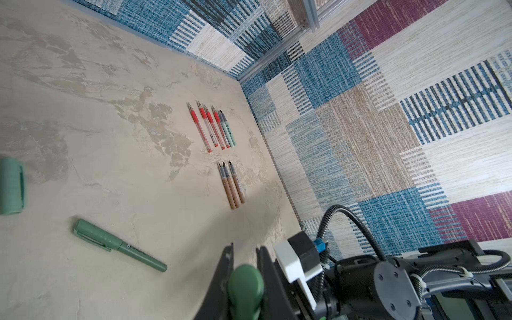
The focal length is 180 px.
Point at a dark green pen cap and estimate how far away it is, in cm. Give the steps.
Pixel: (245, 288)
Edge pixels: (228, 292), (264, 292)
Apparent size = 264 − 228 = 36 px
True size ≈ 1.3 cm
Depth = focal length × true size / apparent size = 180 × 1.3 / 36 = 6.5 cm
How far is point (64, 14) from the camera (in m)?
0.315
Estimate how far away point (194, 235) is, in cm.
35.3
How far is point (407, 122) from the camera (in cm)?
62.8
